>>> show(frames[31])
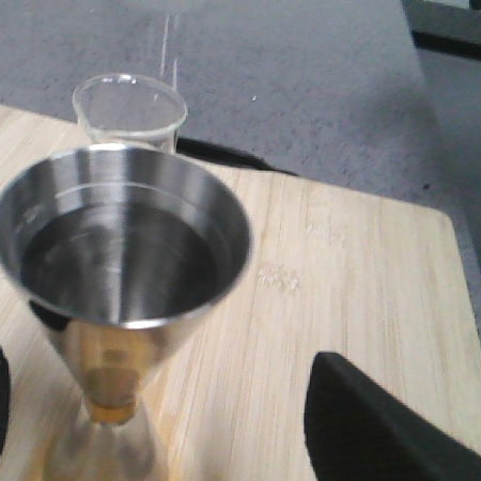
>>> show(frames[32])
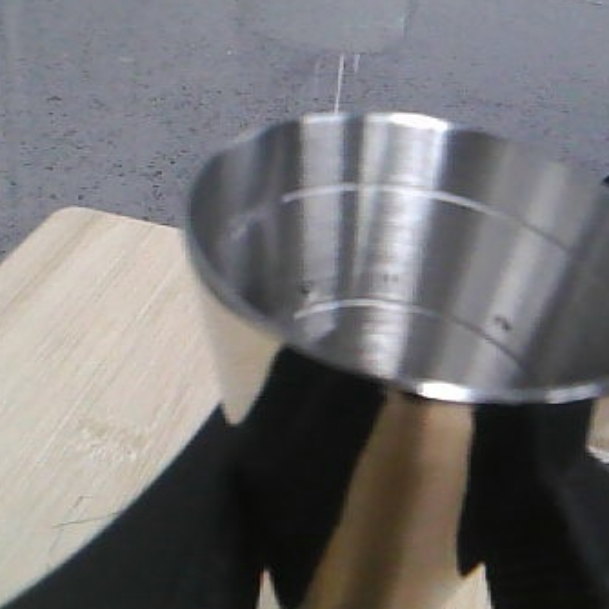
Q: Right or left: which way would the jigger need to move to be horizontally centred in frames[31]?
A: Right.
